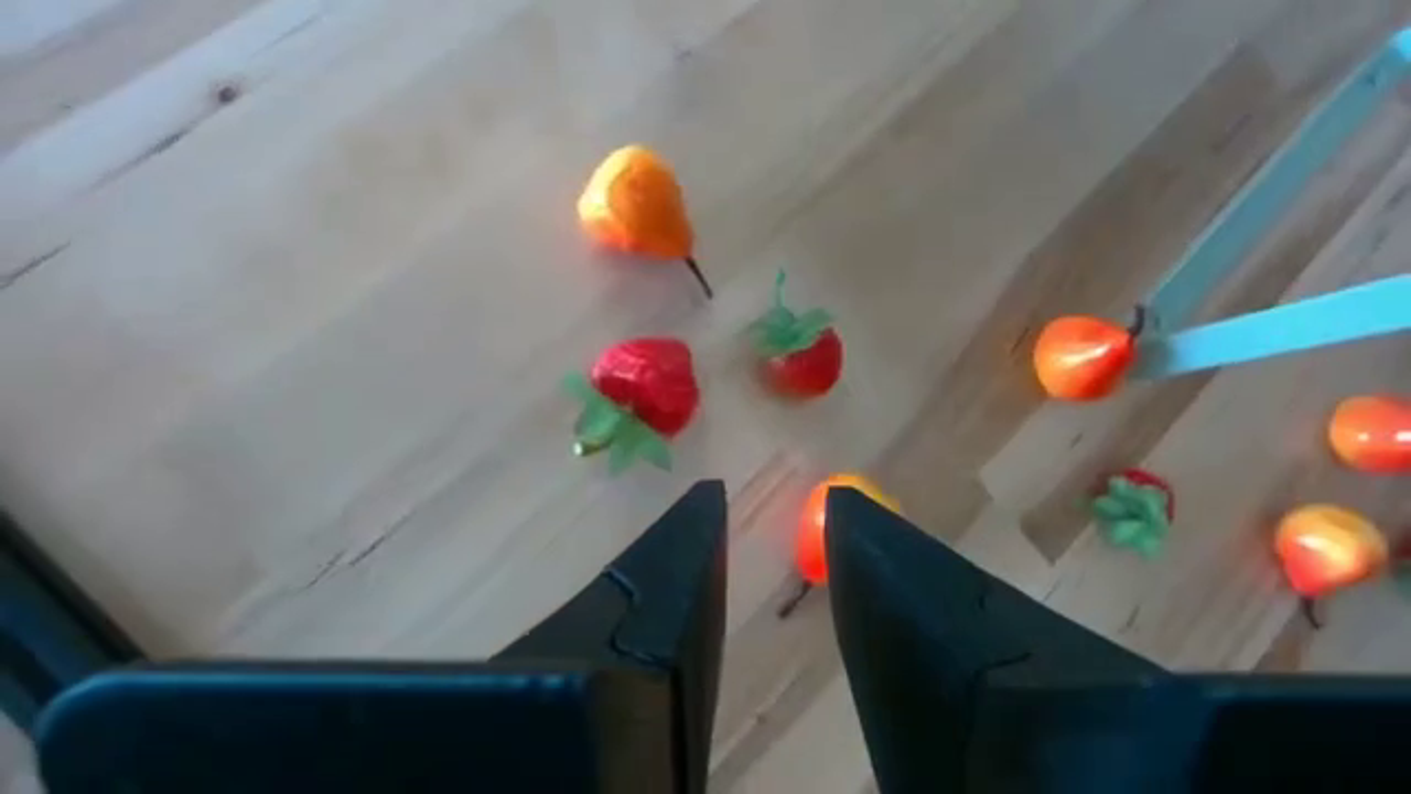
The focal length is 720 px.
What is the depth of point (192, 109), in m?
0.209
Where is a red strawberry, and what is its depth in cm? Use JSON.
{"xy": [796, 338], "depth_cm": 22.8}
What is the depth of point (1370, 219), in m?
0.310
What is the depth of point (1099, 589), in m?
0.260
